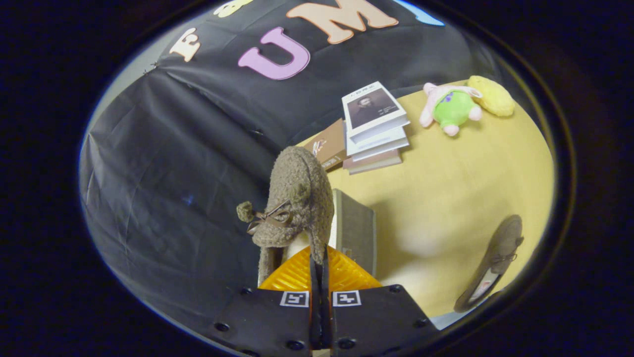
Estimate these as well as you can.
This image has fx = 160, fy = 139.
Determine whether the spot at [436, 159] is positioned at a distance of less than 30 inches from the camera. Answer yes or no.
yes
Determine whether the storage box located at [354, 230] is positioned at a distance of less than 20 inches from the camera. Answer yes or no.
yes
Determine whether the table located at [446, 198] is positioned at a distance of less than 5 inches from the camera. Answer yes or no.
no
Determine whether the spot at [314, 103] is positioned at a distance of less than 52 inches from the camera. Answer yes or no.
yes
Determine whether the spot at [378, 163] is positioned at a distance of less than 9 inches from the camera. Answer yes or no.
no
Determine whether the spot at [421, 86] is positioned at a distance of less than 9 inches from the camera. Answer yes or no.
no
